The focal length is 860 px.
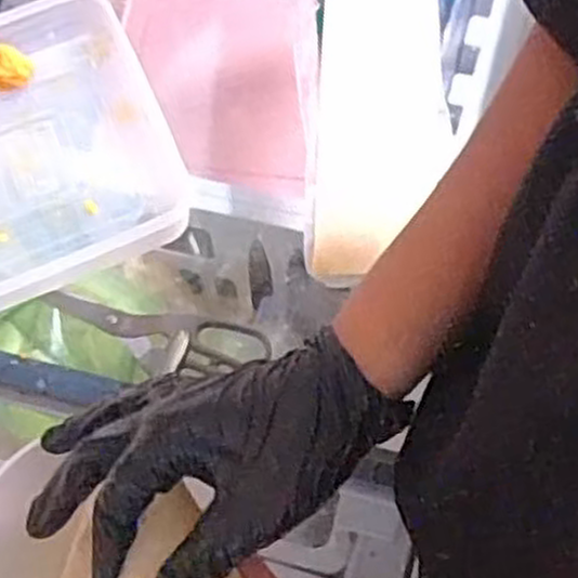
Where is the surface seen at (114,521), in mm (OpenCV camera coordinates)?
(-73, 96, 346)

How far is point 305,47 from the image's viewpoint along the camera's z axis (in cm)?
67.0

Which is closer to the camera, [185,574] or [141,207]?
[185,574]

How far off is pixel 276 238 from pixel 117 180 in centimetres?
17.4

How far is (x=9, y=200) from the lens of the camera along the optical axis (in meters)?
0.619

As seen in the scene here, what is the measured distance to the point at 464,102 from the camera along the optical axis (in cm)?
69.0

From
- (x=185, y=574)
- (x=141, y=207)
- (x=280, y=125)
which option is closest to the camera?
(x=185, y=574)

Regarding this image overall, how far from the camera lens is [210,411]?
1.113 ft

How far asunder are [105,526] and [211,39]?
0.599 m

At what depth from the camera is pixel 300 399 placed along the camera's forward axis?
337mm

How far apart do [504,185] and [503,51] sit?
1.282 ft

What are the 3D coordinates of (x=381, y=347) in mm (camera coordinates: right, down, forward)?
(36, 24, 343)

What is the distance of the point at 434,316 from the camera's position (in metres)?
0.345

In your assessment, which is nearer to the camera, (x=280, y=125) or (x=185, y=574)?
(x=185, y=574)

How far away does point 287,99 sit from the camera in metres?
0.823

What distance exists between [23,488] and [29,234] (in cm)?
19.7

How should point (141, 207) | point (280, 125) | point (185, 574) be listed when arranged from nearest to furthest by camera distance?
point (185, 574)
point (141, 207)
point (280, 125)

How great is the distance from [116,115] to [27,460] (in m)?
0.284

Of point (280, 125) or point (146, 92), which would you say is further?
point (280, 125)

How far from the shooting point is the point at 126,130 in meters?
0.653

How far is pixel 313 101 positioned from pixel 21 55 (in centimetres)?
21.5

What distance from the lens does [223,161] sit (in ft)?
2.678

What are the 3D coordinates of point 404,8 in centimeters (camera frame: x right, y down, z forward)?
(8.7, -21.1, 71.1)
